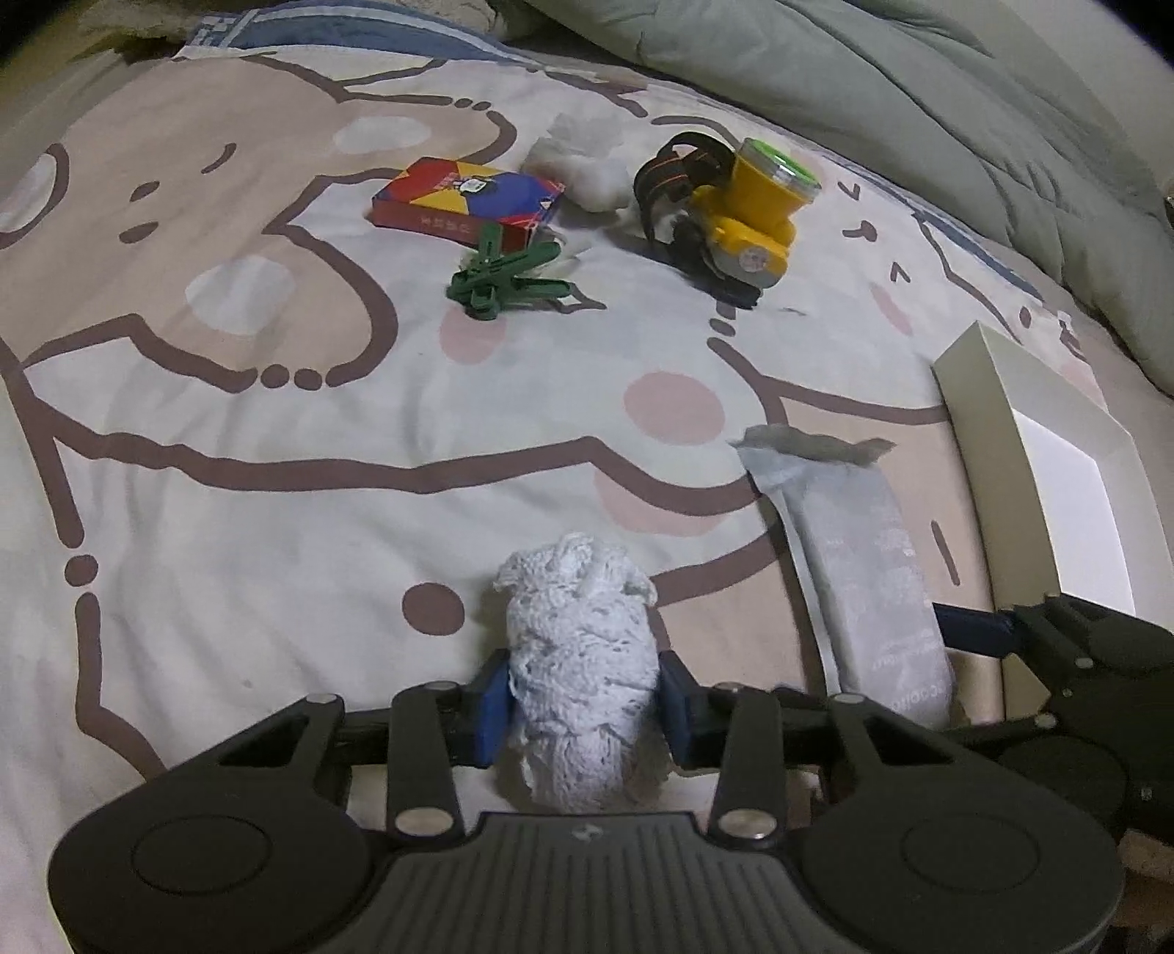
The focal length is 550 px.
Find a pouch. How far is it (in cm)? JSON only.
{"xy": [859, 573], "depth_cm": 20.2}
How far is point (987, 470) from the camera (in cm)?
25.7
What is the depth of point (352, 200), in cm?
24.1
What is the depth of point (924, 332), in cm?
33.0
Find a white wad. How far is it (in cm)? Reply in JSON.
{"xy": [588, 162], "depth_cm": 25.9}
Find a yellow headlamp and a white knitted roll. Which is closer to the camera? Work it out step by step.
Yellow headlamp: at (742, 213), depth: about 25.4 cm
White knitted roll: at (580, 661), depth: about 12.9 cm
Comparison: 12.9 < 25.4
Answer: white knitted roll
